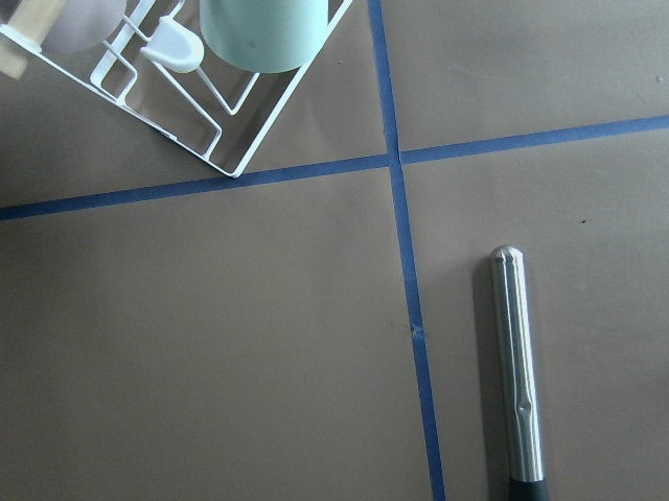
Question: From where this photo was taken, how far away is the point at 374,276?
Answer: 374 mm.

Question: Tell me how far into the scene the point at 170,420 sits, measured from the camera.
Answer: 380 mm.

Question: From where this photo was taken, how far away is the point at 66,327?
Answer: 379 mm.

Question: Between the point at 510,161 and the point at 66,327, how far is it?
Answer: 367 mm.

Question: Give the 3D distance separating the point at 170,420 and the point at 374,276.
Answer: 195 mm.

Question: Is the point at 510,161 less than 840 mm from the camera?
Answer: Yes.

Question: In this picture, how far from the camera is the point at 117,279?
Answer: 378 mm.

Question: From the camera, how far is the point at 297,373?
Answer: 377 mm.

